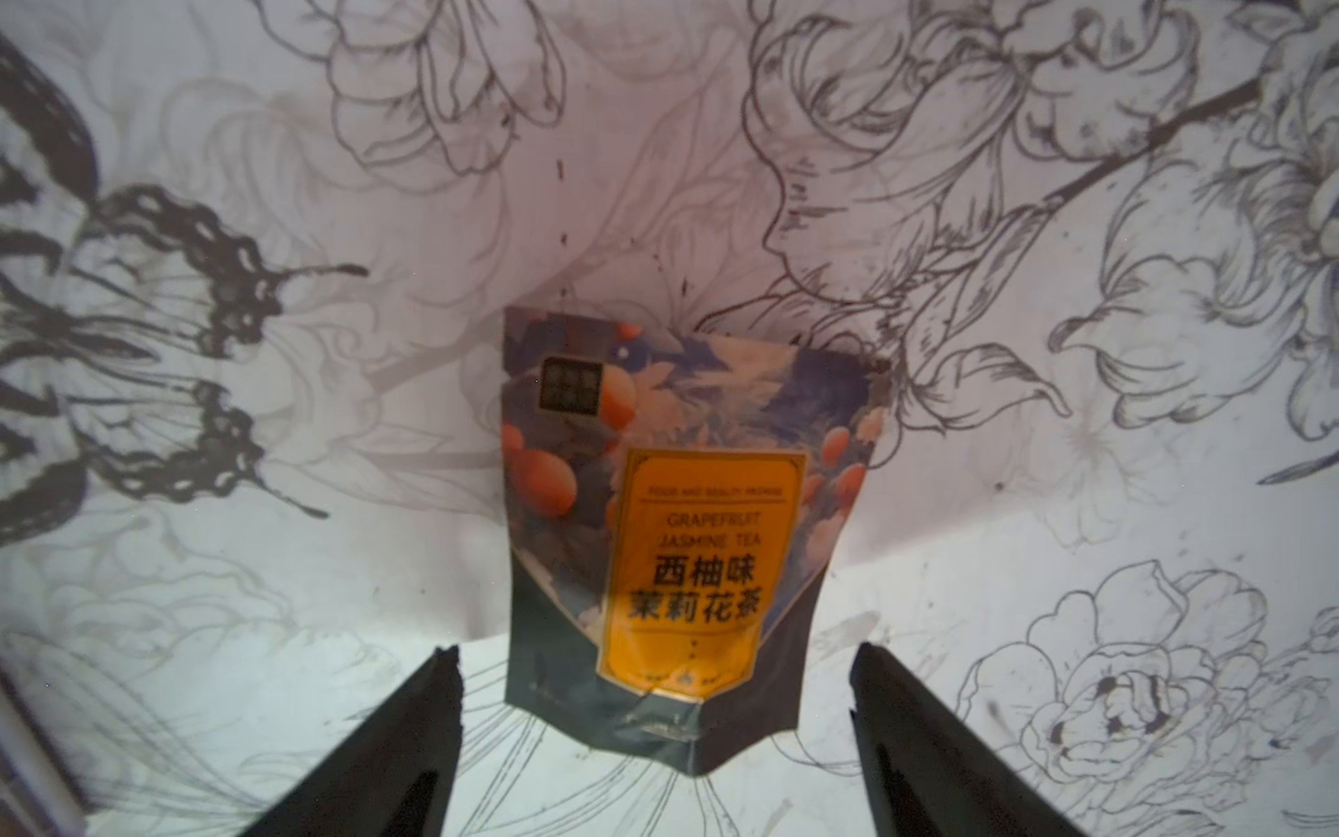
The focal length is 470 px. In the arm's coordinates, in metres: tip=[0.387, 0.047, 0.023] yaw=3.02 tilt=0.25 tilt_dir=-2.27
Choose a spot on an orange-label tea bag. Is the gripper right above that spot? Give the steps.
Orange-label tea bag: at (708, 507)
Going straight down, the gripper lands at: (651, 624)
Gap right in the picture ≈ 0.009 m
Gap up in the picture ≈ 0.035 m
Picture right, in the arm's axes = (cos(yaw), sin(yaw)) = (cos(3.02), sin(3.02)) = (-0.993, 0.121)
Picture up, in the arm's axes = (-sin(yaw), cos(yaw)) = (-0.121, -0.993)
Move = gap right * picture right + gap up * picture up = 0.009 * (-0.993, 0.121) + 0.035 * (-0.121, -0.993) = (-0.013, -0.034) m
New position = tip + move = (0.387, 0.047) + (-0.013, -0.034) = (0.374, 0.013) m
Distance to move = sqrt((-0.013)^2 + (-0.034)^2) = 0.036 m
Lined up (within 0.02 m)? 0.036 >= 0.02, so no
